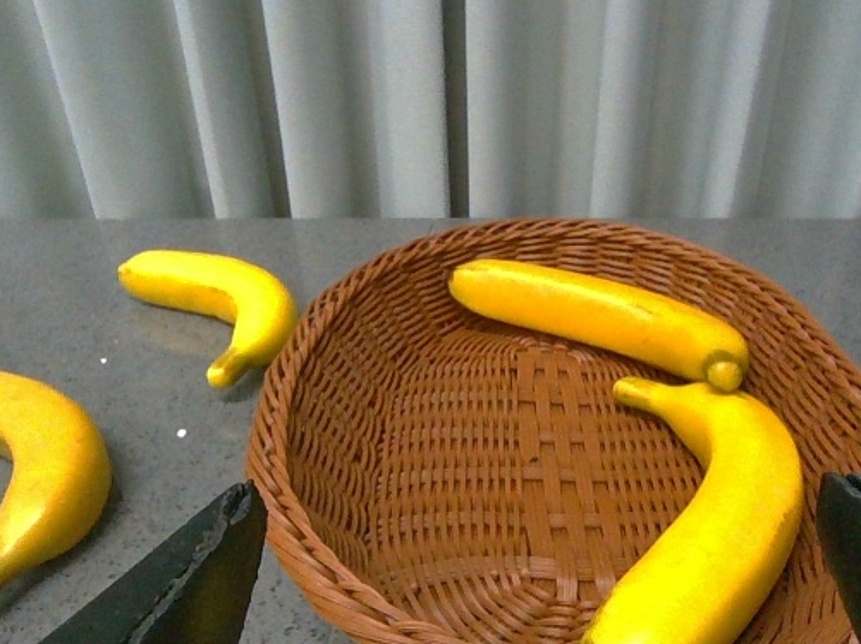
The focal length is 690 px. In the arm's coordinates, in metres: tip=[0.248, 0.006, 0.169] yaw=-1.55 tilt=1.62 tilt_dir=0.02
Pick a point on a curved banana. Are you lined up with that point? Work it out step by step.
Curved banana: pixel (7, 414)
Spot straight below the gripper: below the image
Offset right in the image ≈ -0.231 m
Offset up in the image ≈ 0.192 m
Image right, in the arm's axes = (cos(yaw), sin(yaw)) = (cos(-1.55), sin(-1.55)) = (0.021, -1.000)
Image up, in the arm's axes = (-sin(yaw), cos(yaw)) = (1.000, 0.021)
Move = offset right × image right + offset up × image up = -0.231 × (0.021, -1.000) + 0.192 × (1.000, 0.021) = (0.187, 0.235) m
Target = tip + move = (0.248, 0.006) + (0.187, 0.235) = (0.435, 0.241) m
Distance to move = √(0.187² + 0.235²) = 0.300 m
Lined up (within 0.02 m)? 0.300 ≥ 0.02, so no
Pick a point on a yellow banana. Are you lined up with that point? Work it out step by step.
Yellow banana: pixel (638, 323)
Spot straight below the gripper: below the image
Offset right in the image ≈ 0.082 m
Offset up in the image ≈ 0.255 m
Image right, in the arm's axes = (cos(yaw), sin(yaw)) = (cos(-1.55), sin(-1.55)) = (0.021, -1.000)
Image up, in the arm's axes = (-sin(yaw), cos(yaw)) = (1.000, 0.021)
Move = offset right × image right + offset up × image up = 0.082 × (0.021, -1.000) + 0.255 × (1.000, 0.021) = (0.257, -0.077) m
Target = tip + move = (0.248, 0.006) + (0.257, -0.077) = (0.505, -0.071) m
Distance to move = √(0.257² + (-0.077)²) = 0.268 m
Lined up (within 0.02 m)? 0.268 ≥ 0.02, so no
